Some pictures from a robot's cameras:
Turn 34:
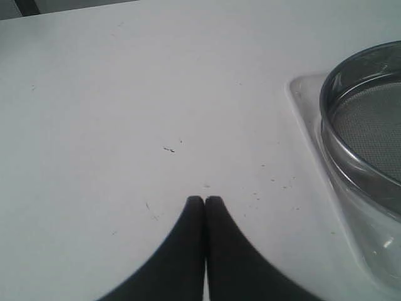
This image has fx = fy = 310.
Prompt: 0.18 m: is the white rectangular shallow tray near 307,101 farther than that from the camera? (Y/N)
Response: Y

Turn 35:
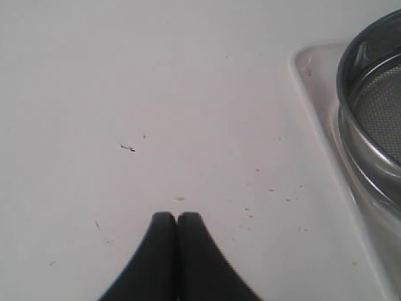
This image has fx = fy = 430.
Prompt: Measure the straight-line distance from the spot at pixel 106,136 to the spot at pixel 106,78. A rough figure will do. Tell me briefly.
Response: Estimated: 0.08 m.

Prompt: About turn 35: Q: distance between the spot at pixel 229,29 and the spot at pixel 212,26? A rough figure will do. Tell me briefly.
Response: approx 0.02 m

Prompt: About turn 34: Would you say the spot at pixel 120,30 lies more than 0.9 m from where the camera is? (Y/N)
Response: N

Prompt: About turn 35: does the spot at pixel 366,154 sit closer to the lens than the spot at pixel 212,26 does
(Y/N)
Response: Y

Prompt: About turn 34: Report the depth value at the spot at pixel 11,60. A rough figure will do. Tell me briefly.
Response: Close to 0.51 m.

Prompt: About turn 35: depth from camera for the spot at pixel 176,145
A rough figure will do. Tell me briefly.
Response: The spot at pixel 176,145 sits about 0.31 m away.

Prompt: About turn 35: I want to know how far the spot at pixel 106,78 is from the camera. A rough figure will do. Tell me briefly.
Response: Roughly 0.38 m from the viewpoint.

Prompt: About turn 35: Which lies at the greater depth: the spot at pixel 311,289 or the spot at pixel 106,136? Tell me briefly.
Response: My answer is the spot at pixel 106,136.

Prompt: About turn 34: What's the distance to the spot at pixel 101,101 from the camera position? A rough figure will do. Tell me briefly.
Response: Depth: 0.40 m.

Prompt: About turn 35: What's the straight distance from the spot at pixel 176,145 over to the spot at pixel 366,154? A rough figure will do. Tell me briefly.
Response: Around 0.13 m, point to point.

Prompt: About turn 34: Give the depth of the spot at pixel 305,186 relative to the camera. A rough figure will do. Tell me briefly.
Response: Its depth is about 0.27 m.

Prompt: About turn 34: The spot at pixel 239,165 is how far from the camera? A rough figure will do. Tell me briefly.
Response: I'd say 0.29 m.

